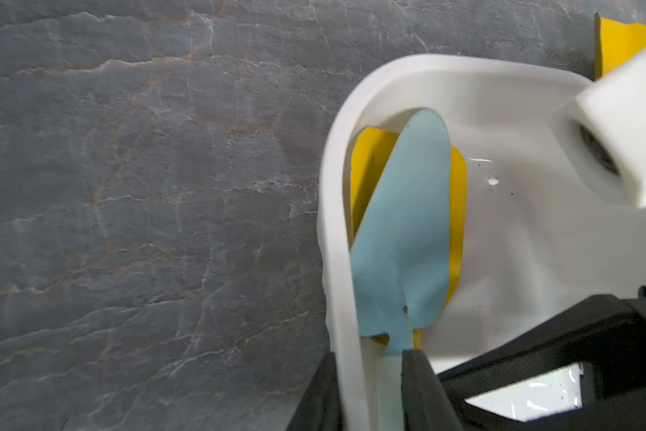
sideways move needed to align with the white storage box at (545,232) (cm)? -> 11.3 right
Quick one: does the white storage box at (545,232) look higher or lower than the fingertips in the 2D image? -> higher
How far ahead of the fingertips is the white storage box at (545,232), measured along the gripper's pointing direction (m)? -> 0.101
